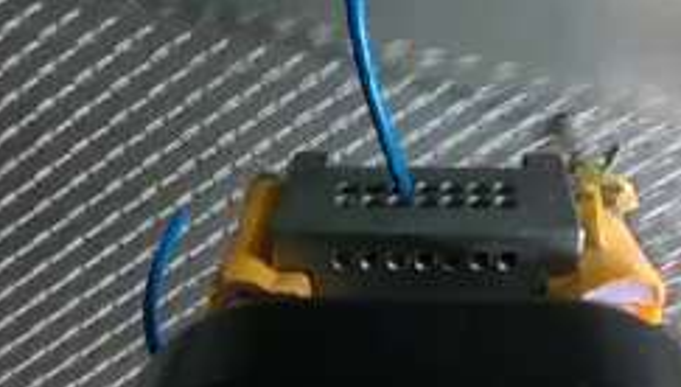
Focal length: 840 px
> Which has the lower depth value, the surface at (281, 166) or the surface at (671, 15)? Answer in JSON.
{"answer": "surface at (671, 15)"}
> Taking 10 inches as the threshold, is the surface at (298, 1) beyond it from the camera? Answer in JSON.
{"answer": true}
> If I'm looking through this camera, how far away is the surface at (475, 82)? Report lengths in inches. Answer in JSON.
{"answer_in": 17.3}
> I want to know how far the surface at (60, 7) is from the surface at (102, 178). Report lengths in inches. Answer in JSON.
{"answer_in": 3.8}
